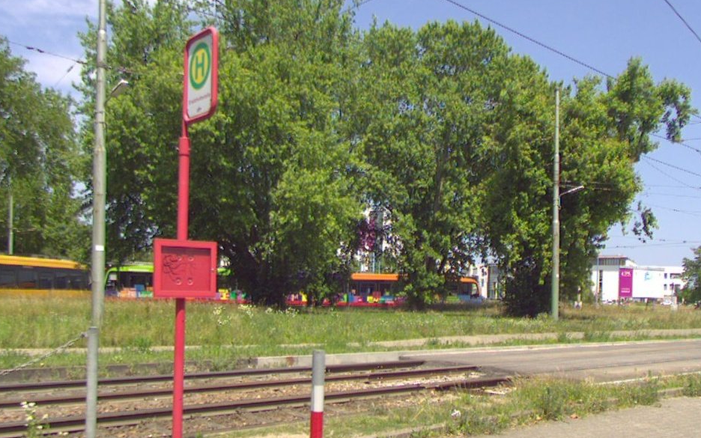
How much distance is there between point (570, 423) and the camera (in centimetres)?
828

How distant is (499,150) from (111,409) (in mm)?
29355

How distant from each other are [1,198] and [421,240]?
36.1 m

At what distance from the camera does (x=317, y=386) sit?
12127 mm

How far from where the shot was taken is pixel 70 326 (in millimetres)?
16900

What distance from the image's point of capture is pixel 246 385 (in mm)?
11265

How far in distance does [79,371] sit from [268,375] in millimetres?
3353

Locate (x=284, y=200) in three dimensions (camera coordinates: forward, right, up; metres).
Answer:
(37.46, -3.26, 0.86)

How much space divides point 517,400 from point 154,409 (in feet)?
14.1

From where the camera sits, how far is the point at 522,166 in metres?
36.3

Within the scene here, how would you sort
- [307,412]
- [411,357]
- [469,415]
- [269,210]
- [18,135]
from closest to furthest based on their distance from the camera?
[469,415] < [307,412] < [411,357] < [269,210] < [18,135]

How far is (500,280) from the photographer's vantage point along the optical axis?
39721mm

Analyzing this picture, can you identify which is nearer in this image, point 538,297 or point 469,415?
point 469,415

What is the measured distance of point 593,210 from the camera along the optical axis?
3598cm

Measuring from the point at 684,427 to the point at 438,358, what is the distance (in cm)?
840

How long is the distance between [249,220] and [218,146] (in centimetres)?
376

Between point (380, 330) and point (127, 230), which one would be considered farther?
point (127, 230)

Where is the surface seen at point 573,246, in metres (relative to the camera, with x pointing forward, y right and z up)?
(37.23, 11.09, -1.37)

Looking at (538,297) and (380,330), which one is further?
(538,297)

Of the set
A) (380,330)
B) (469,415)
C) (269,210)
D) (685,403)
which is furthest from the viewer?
(269,210)

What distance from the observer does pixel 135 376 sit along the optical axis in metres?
12.1

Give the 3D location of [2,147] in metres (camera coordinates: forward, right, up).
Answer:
(60.92, -28.21, 5.56)

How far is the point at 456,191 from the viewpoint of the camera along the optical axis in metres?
50.5
